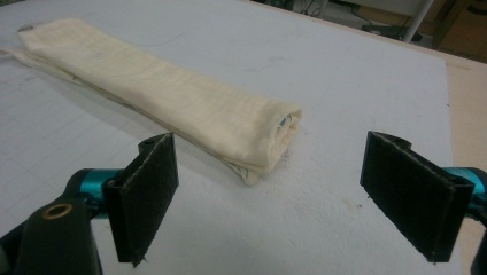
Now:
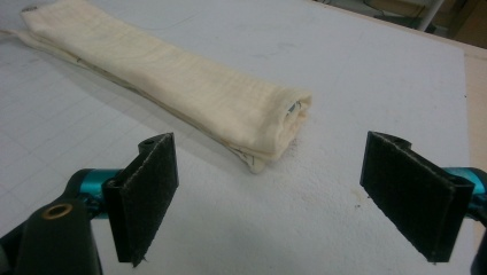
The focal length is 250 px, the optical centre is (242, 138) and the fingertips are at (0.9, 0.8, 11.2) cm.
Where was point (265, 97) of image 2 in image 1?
[257, 111]
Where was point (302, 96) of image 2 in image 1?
[293, 110]
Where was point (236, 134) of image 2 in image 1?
[230, 148]
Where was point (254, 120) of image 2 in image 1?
[247, 134]
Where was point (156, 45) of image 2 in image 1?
[151, 62]
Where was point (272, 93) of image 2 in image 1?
[264, 107]
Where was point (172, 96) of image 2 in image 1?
[168, 112]
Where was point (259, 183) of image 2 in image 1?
[252, 195]
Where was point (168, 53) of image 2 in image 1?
[162, 69]
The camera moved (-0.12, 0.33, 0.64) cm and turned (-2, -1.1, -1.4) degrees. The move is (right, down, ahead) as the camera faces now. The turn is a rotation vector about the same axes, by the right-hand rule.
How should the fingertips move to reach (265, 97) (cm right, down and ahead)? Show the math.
Match in image 1: (257, 111)
Lens distortion: small
With the camera's turn undone = (257, 111) rotated by (2, 1.1, 1.4) degrees = (263, 103)
Disparity in y = 103 - 97 = 6 px, too small to triangulate
Depth by eye: about 19.6 cm
Right of the camera = (x - centre x) * depth / focal length = (265 - 242) * 19.6 / 250 = 1.8 cm
Down from the camera = (y - centre y) * depth / focal length = (97 - 138) * 19.6 / 250 = -3.2 cm
Offset = (right, down, depth) - fingertips = (1.8, -3.2, 19.6) - (0.9, 0.8, 11.2) = (0.9, -4.0, 8.4) cm
If I closed now, would that point be between the fingertips? no
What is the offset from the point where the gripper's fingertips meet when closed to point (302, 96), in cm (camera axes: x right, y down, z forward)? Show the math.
Match in image 1: (293, 110)
Lens distortion: small
With the camera's turn undone = (293, 110) rotated by (2, 1.1, 1.4) degrees = (299, 102)
Disparity in y = 102 - 96 = 6 px, too small to triangulate
Depth by eye: about 18.0 cm
Right of the camera = (x - centre x) * depth / focal length = (302 - 242) * 18.0 / 250 = 4.3 cm
Down from the camera = (y - centre y) * depth / focal length = (96 - 138) * 18.0 / 250 = -3.0 cm
Offset = (right, down, depth) - fingertips = (4.3, -3.0, 18.0) - (0.9, 0.8, 11.2) = (3.4, -3.8, 6.8) cm
If I closed now, would that point be between the fingertips? no
